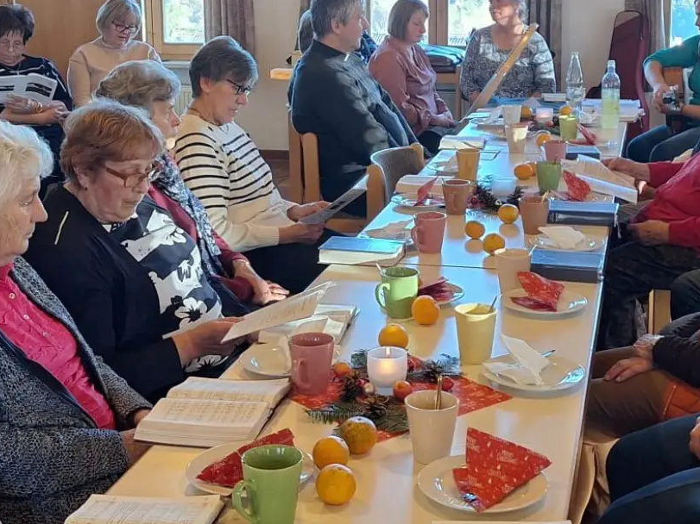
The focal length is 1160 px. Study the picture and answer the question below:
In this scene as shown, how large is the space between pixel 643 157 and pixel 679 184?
2.41m

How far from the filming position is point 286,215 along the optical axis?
3.98 metres

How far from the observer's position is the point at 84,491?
2.06 m

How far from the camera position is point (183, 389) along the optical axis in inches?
79.5

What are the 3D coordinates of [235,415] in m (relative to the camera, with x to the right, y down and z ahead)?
(-0.19, 0.25, 1.90)

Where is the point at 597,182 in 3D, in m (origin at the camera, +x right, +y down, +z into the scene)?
(0.81, -0.26, 3.83)

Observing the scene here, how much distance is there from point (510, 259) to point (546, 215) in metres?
0.64

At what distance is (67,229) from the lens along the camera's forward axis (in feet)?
8.37

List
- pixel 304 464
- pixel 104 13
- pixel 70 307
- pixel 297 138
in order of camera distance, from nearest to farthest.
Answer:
pixel 304 464, pixel 70 307, pixel 297 138, pixel 104 13

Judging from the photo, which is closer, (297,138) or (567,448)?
(567,448)

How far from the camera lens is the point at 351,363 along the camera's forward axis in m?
2.15

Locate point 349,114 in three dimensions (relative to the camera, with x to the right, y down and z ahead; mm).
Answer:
(-3, -589, 4637)

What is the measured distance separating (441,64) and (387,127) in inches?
107

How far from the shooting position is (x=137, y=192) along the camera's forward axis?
259 centimetres

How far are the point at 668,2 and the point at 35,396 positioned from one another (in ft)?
21.5

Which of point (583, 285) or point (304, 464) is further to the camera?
point (583, 285)

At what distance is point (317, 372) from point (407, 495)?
0.41 m

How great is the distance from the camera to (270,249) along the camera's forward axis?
3897 mm

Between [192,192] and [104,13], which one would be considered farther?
[104,13]

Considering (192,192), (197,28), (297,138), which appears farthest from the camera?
(197,28)

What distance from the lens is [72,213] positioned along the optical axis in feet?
8.45

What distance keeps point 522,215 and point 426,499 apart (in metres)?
1.64

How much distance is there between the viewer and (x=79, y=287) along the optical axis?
2.54 metres
